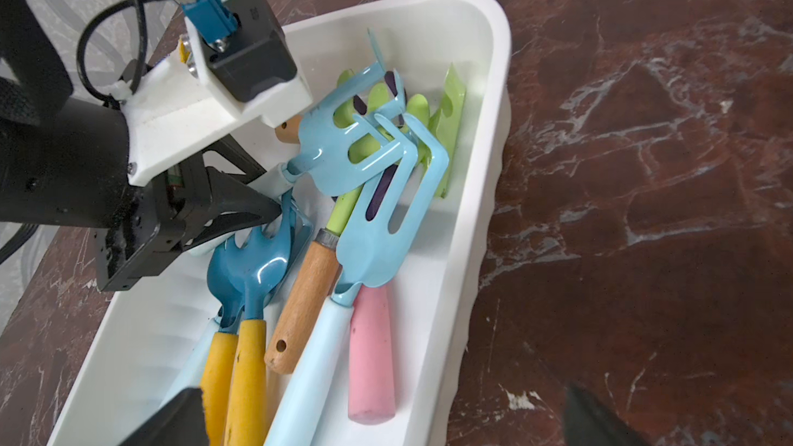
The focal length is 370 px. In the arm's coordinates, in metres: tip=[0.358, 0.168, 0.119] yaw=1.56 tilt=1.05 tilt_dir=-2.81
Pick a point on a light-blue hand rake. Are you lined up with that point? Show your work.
Light-blue hand rake: pixel (324, 155)
Going straight down, the gripper lands at: (441, 404)
Gap right in the picture ≈ -0.076 m
Gap up in the picture ≈ 0.130 m
Picture right, in the arm's axes = (cos(yaw), sin(yaw)) = (cos(1.56), sin(1.56)) = (0.011, 1.000)
Picture up, in the arm's axes = (-sin(yaw), cos(yaw)) = (-1.000, 0.011)
Move = gap right × picture right + gap up × picture up = -0.076 × (0.011, 1.000) + 0.130 × (-1.000, 0.011) = (-0.131, -0.075) m
Target = tip + move = (0.358, 0.168) + (-0.131, -0.075) = (0.227, 0.093) m
Length of the move = √((-0.131)² + (-0.075)²) = 0.151 m
Lined up (within 0.02 m)? 0.151 ≥ 0.02, so no
